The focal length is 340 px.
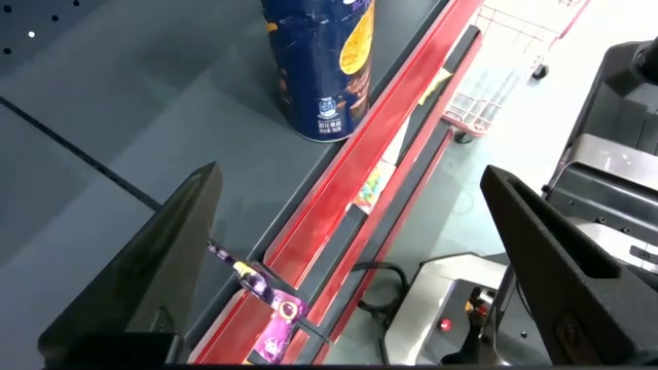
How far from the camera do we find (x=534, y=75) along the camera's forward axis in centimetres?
147.0

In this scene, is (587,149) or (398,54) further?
(587,149)

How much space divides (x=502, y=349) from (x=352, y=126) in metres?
0.281

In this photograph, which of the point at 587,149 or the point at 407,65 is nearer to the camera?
the point at 407,65

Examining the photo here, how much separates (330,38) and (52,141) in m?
0.244

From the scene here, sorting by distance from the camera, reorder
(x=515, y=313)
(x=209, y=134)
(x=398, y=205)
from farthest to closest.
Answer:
(x=398, y=205) > (x=515, y=313) > (x=209, y=134)

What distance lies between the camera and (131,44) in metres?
0.317

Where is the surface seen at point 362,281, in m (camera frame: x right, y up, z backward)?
(0.106, -0.270, -1.031)

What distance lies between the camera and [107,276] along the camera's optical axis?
0.077 meters

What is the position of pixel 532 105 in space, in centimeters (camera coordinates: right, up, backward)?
(85.8, 36.6, -140.9)

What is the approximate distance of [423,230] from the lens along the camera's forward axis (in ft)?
3.881

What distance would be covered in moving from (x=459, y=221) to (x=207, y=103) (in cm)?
109.6

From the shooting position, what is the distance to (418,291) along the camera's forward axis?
2.999ft

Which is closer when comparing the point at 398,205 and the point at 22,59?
the point at 22,59

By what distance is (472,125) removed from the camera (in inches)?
49.69

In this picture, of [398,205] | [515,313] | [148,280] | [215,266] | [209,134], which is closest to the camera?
[148,280]

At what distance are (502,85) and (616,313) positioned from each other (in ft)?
5.159

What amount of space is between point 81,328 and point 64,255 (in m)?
0.209

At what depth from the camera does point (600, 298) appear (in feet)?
0.245

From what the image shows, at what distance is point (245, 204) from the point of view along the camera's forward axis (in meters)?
0.241

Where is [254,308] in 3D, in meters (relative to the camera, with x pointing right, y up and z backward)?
(-0.047, -0.075, -0.218)

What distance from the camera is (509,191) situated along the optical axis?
0.364 ft

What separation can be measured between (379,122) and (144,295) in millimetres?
237
